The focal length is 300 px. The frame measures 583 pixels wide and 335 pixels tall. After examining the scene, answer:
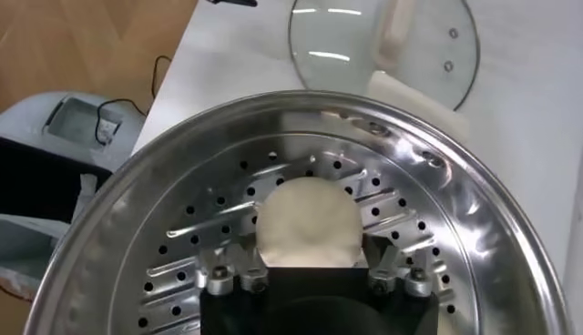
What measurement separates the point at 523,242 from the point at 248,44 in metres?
0.383

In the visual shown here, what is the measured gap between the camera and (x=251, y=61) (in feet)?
1.359

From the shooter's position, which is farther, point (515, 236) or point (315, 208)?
point (315, 208)

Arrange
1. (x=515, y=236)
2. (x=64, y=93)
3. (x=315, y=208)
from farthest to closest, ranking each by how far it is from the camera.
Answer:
1. (x=64, y=93)
2. (x=315, y=208)
3. (x=515, y=236)

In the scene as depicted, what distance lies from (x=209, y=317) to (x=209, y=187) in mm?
124

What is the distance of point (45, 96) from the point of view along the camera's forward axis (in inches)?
36.21

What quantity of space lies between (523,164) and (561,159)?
0.060 meters

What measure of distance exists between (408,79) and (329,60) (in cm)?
11.7

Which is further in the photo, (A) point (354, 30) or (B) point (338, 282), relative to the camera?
(A) point (354, 30)

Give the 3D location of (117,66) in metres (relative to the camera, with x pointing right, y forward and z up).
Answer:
(-0.695, 1.163, 0.400)

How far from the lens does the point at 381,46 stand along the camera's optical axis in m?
0.392

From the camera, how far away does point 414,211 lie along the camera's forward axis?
241mm

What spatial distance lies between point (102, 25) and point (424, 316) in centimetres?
147.8

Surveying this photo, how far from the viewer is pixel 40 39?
3.768 feet

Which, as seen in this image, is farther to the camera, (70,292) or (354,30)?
(354,30)

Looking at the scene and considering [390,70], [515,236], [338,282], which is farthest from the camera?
[390,70]

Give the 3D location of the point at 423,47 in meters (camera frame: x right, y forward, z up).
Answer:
(0.188, 0.434, 0.177)

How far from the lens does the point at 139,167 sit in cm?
17.4

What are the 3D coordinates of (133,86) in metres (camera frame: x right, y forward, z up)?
(-0.630, 1.157, 0.323)

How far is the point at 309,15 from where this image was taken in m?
0.428

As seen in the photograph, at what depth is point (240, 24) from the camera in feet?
1.383

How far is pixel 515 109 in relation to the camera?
0.433 m

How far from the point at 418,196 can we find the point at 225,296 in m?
0.167
